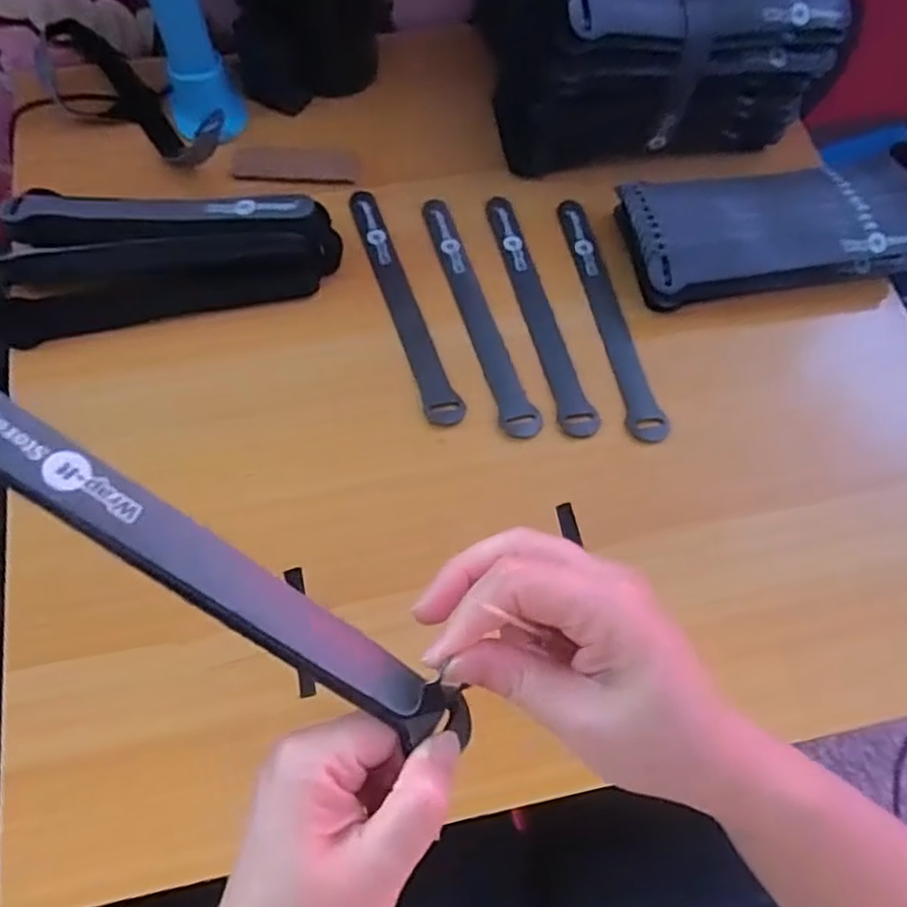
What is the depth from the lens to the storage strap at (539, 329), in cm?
48.1
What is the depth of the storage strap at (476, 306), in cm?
47.7
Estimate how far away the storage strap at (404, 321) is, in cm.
47.9
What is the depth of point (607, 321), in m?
0.478
